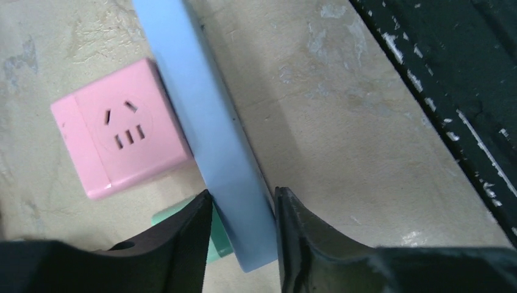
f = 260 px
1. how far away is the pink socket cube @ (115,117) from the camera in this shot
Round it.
I'd estimate 14 centimetres.
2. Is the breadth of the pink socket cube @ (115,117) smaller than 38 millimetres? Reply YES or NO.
NO
